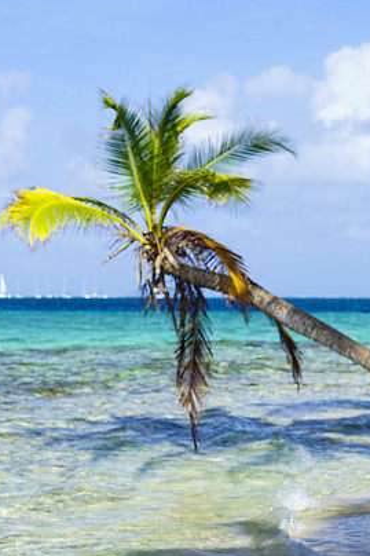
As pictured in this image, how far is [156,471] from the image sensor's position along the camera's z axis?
11.4 meters

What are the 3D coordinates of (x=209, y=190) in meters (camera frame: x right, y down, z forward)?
(0.29, -1.02, 11.30)

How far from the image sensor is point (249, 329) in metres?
57.5

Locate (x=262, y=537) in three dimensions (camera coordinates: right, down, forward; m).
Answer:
(0.63, 2.12, 7.69)

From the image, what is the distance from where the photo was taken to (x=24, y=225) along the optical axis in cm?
1038

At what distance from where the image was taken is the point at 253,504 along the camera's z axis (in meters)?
9.30

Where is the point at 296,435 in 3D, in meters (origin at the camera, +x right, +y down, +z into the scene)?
(1.74, 2.46, 14.74)

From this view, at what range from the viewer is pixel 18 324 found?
60814 mm

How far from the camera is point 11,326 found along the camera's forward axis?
186 ft

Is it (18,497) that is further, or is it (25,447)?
(25,447)

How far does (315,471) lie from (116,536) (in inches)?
159

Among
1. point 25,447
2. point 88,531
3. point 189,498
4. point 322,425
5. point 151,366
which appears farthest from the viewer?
point 151,366

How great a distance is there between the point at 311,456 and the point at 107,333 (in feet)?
124

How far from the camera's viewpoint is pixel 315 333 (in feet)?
32.7

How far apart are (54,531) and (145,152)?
477 cm

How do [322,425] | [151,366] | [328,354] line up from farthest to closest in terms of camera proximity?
[328,354] → [151,366] → [322,425]

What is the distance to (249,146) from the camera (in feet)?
37.2

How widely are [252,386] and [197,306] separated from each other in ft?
41.7

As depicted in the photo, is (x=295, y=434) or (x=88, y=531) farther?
(x=295, y=434)

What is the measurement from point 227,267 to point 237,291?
27 cm

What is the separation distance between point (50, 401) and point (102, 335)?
2892 cm

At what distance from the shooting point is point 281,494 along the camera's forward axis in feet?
31.9
